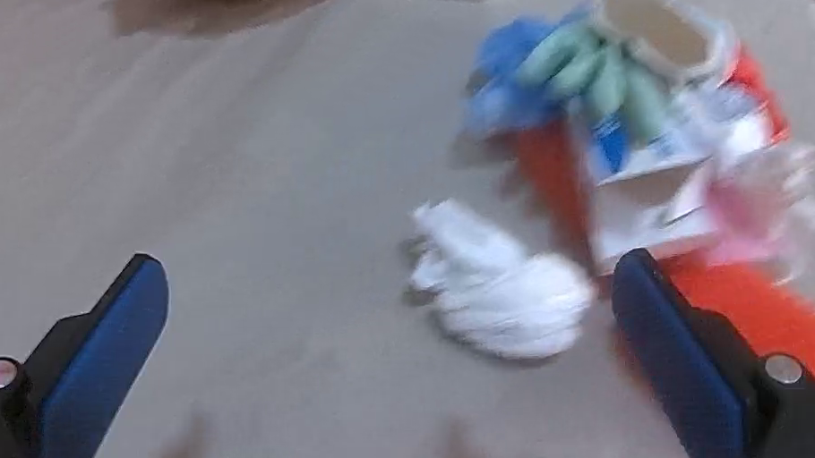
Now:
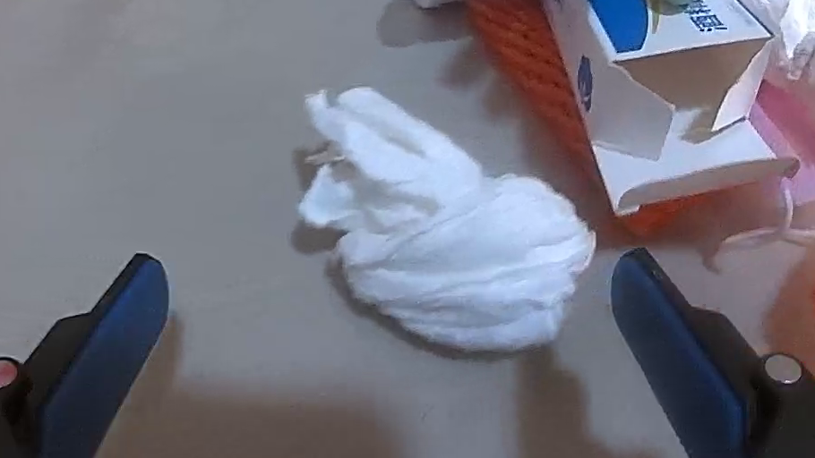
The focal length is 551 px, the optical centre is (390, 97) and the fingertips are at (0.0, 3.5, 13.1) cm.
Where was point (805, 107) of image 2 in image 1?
[737, 200]
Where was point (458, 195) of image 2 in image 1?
[512, 266]
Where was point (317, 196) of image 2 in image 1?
[423, 271]
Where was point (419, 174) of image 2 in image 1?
[488, 254]
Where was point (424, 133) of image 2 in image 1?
[490, 229]
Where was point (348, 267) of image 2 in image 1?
[441, 313]
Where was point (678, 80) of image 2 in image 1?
[645, 191]
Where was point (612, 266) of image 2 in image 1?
[611, 309]
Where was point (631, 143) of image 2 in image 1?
[618, 231]
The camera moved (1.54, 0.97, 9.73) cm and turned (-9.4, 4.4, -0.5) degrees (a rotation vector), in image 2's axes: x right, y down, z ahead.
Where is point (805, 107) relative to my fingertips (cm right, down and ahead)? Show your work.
In image 1: (737, 200)
Lens distortion: too large to triangulate
Depth by eye: about 13.6 cm
Right of the camera: about 13.0 cm
Down from the camera: about 0.3 cm
Offset = (right, down, depth) - fingertips = (13.0, 0.3, 13.6) - (0.0, 3.5, 13.1) = (13.0, -3.2, 0.5) cm
Between the fingers? no
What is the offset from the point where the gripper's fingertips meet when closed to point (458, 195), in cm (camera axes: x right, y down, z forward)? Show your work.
In image 1: (512, 266)
Lens distortion: too large to triangulate
Depth by eye: about 13.2 cm
Right of the camera = (x - centre x) * depth / focal length = (458 - 390) * 13.2 / 551 = 1.6 cm
Down from the camera = (y - centre y) * depth / focal length = (195 - 97) * 13.2 / 551 = 2.3 cm
Offset = (right, down, depth) - fingertips = (1.6, 2.3, 13.2) - (0.0, 3.5, 13.1) = (1.6, -1.2, 0.1) cm
Between the fingers? maybe
